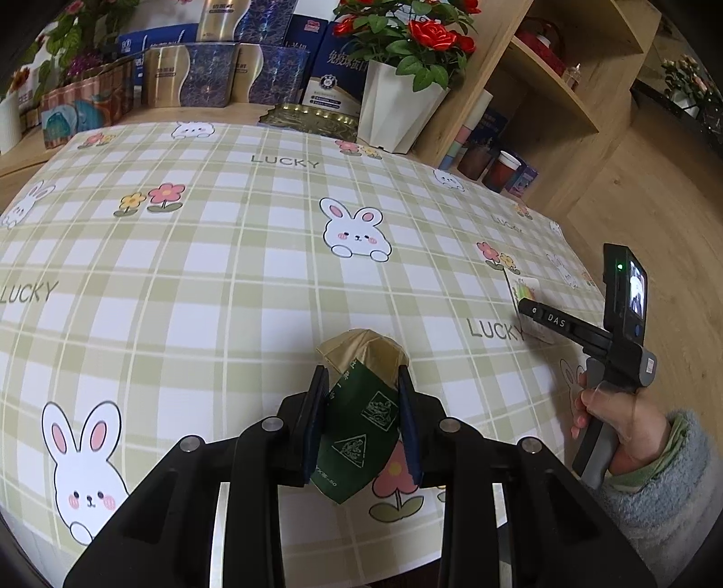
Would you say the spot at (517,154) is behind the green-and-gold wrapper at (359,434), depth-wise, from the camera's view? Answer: Yes
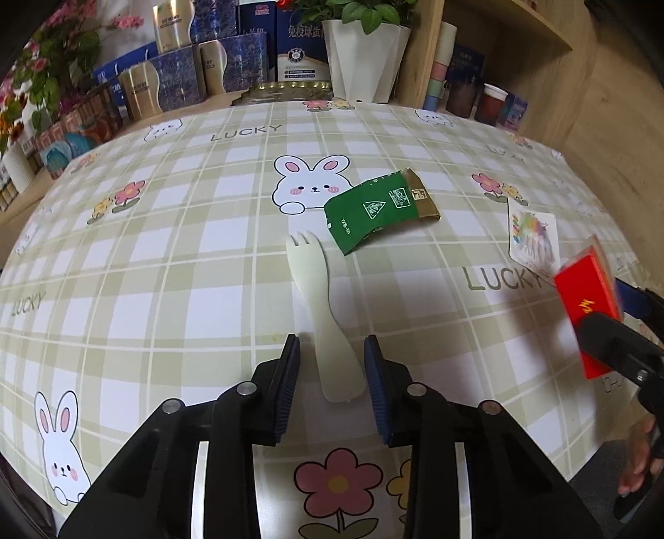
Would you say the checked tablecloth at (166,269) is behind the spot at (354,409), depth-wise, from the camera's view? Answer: Yes
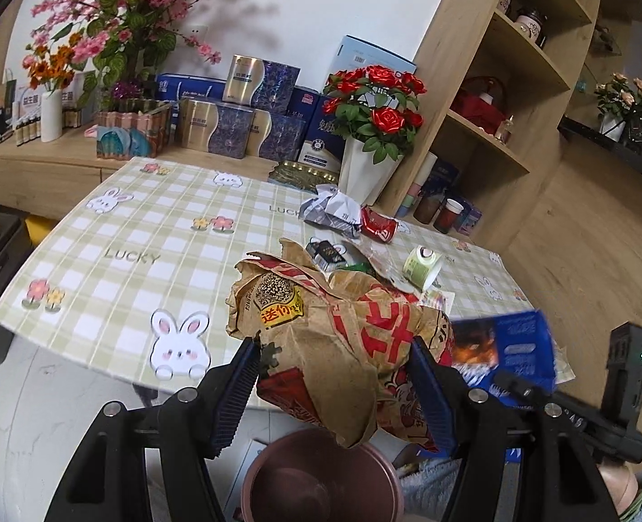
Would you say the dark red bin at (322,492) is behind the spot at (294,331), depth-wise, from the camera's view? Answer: Yes
